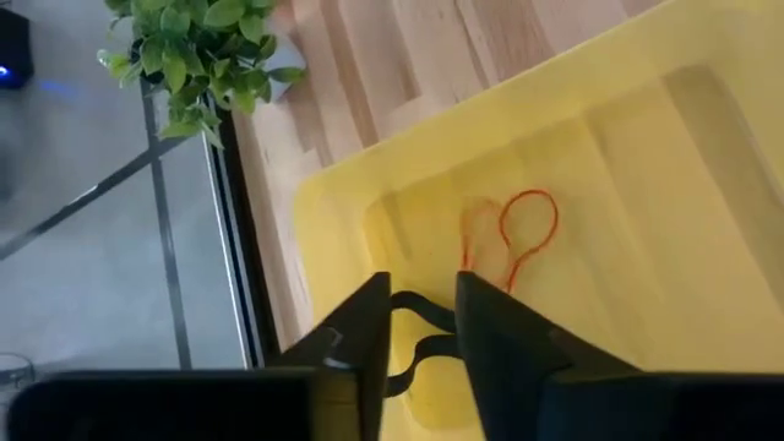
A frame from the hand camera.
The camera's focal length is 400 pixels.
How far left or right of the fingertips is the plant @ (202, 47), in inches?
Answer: left 5.3
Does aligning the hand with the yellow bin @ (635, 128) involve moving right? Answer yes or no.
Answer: yes
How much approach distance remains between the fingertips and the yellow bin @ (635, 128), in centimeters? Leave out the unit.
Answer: 13.5
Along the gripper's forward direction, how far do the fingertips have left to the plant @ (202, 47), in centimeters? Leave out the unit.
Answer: 17.7
